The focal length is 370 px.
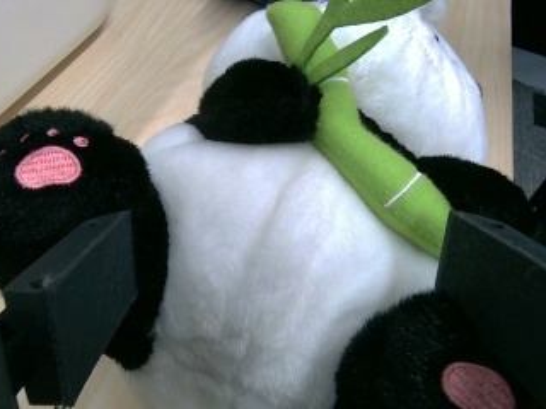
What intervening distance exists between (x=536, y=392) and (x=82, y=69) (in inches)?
11.95

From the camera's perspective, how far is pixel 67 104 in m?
0.245

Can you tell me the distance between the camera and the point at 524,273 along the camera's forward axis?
0.067m

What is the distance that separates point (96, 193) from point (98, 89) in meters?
0.209

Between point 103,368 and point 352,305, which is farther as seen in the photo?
point 103,368

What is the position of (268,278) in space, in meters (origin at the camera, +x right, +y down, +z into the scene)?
(-0.001, 0.020, 0.100)

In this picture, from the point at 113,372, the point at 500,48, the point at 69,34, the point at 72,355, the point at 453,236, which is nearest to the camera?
the point at 72,355

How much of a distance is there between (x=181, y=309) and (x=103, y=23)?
29.3cm

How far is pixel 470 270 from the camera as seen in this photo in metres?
0.081

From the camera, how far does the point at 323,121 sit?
0.101 meters

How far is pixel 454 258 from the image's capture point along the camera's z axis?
8.5 centimetres

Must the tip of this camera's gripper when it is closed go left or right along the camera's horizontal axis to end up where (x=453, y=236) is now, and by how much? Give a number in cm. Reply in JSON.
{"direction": "right", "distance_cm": 3.6}

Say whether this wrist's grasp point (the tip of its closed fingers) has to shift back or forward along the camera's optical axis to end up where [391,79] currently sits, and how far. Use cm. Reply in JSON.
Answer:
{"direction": "forward", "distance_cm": 2.2}

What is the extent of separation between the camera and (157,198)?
9.7 cm

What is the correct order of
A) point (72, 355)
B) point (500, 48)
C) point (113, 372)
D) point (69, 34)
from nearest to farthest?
point (72, 355), point (113, 372), point (69, 34), point (500, 48)

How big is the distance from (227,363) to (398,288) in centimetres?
4.6

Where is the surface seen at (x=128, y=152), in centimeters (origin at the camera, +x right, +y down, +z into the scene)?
(-3.7, -1.3, 9.2)

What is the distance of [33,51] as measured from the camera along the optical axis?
228mm

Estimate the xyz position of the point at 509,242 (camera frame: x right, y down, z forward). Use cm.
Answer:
(4.4, 0.7, 7.1)

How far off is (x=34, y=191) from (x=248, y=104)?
2.22 inches

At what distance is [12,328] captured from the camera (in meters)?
0.058

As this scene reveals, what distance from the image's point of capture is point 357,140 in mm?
98

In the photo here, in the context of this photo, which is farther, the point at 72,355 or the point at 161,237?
the point at 161,237

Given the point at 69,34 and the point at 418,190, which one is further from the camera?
the point at 69,34

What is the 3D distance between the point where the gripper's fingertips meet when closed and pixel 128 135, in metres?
0.168

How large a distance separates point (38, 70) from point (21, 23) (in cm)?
3.3

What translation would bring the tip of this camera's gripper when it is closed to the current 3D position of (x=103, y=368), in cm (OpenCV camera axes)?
(-8.3, 6.9, 5.2)
